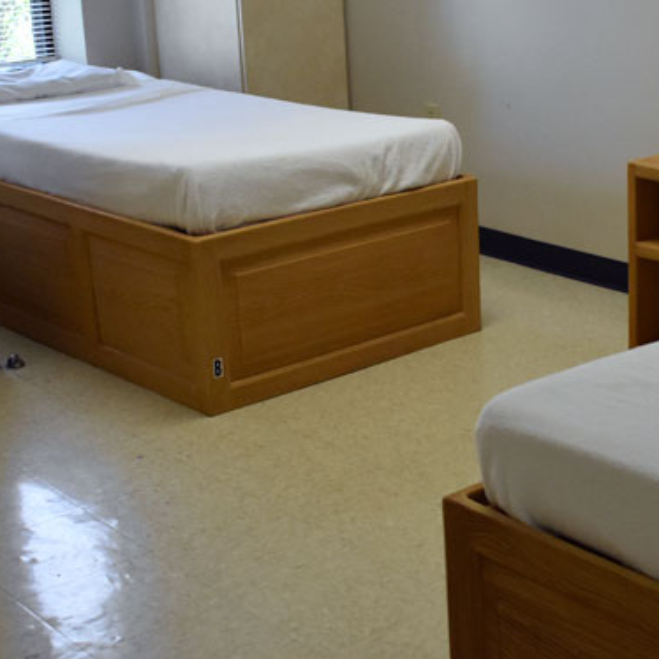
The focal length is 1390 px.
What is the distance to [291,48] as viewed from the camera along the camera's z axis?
497 centimetres

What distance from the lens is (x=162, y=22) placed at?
534 centimetres

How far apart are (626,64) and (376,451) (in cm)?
156

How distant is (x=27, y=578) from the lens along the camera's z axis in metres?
2.66

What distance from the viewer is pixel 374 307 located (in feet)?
12.2

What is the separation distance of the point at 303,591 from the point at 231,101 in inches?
91.3

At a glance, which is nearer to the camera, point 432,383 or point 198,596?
point 198,596

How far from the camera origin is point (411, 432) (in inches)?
129

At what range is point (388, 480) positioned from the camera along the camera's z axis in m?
3.01

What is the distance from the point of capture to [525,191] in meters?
4.51

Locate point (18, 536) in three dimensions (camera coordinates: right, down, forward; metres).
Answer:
(-0.65, 0.43, 2.84)

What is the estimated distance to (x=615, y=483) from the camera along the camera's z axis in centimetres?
170

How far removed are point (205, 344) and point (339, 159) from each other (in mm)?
617

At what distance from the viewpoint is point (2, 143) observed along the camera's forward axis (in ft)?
13.3

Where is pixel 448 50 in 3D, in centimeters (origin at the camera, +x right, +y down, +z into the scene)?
(39, -93, 466)

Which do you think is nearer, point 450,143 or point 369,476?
point 369,476

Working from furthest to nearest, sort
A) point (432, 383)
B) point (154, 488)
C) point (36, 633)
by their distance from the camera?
1. point (432, 383)
2. point (154, 488)
3. point (36, 633)

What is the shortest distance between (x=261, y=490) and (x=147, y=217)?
0.90m

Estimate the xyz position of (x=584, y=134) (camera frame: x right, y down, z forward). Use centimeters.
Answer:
(76, -59, 425)

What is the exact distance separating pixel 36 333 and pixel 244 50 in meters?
1.39

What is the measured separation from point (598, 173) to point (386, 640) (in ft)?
7.30

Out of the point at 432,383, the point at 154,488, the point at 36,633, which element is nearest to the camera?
the point at 36,633

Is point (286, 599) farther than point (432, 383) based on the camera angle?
No
